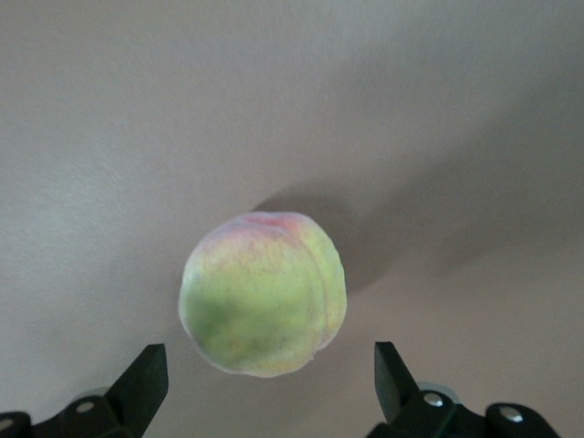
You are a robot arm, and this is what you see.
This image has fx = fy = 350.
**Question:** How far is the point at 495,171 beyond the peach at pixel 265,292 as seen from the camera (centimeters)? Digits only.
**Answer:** 5.8

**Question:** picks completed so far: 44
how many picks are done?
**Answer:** 44 picks

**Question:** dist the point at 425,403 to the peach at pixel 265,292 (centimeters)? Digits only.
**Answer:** 6.6

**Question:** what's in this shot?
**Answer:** A yellow-green peach with a pink blush sits on a plain greyish surface, with two black gripper fingers at the bottom edge.

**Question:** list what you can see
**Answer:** peach, two black gripper fingers, plain surface

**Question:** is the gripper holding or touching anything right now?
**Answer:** No, the fingers are open and not holding anything.

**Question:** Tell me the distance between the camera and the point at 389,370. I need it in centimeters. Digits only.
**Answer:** 12.5

